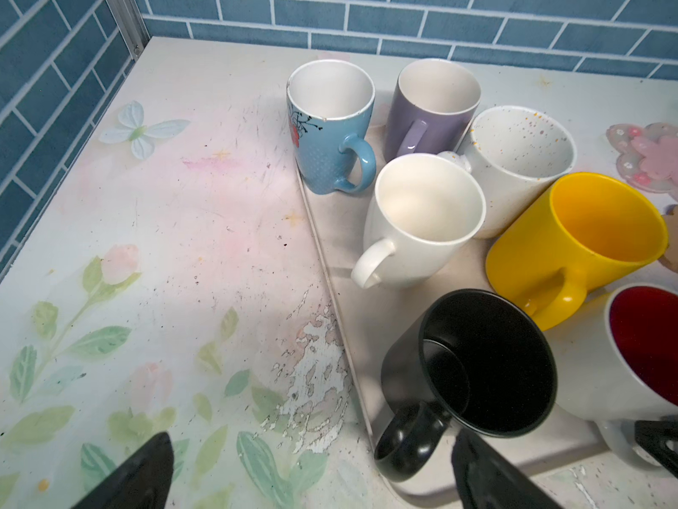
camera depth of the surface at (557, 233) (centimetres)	23.0
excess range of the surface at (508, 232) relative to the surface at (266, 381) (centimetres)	4.3
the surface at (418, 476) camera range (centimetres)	22.5
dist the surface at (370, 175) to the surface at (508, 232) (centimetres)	14.2
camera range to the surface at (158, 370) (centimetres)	24.0
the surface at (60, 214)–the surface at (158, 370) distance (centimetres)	22.6
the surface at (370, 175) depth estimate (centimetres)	26.9
